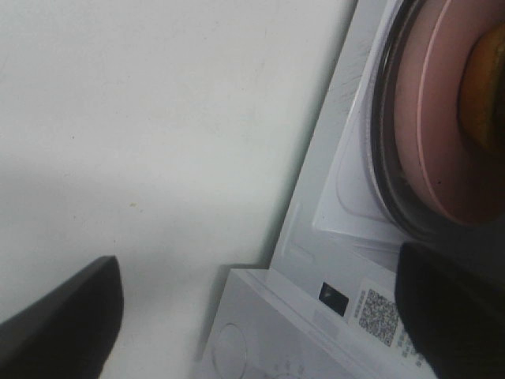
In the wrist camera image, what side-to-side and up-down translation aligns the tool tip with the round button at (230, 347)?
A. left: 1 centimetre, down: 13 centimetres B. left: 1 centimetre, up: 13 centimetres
A
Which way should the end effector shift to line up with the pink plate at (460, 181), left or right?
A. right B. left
A
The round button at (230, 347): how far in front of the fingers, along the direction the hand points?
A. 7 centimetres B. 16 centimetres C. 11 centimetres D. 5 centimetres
C
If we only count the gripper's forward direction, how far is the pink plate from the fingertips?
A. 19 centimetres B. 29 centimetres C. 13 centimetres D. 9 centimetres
A
